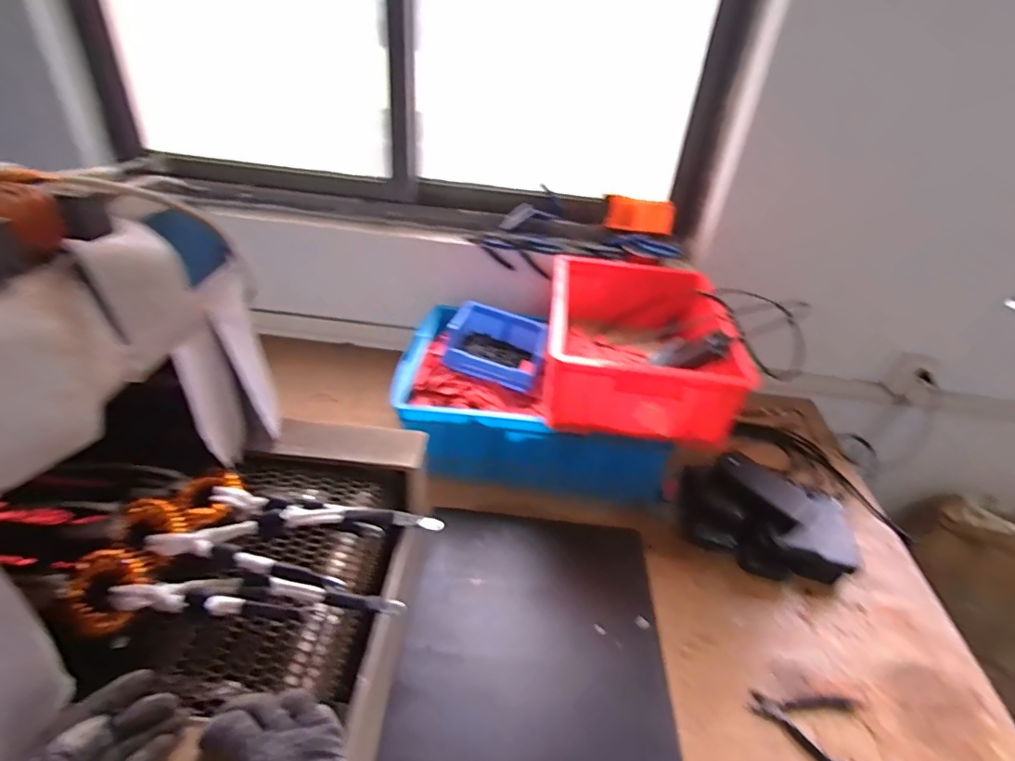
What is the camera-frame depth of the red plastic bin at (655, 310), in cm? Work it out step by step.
Edges: (541, 379), (762, 379)
True size across the line of sight ≈ 39.5 cm
Size in pixels = 762 - 541 = 221 px
Focal length ≈ 520 px
Depth = focal length * true size / size in pixels = 520 * 39.5 / 221 = 92.9 cm
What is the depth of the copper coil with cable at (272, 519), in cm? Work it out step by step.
Edges: (110, 590), (405, 604)
True size across the line of sight ≈ 29.0 cm
Size in pixels = sqrt((405 - 110)^2 + (604 - 590)^2) = 295 px
Depth = focal length * true size / size in pixels = 520 * 29.0 / 295 = 51.1 cm
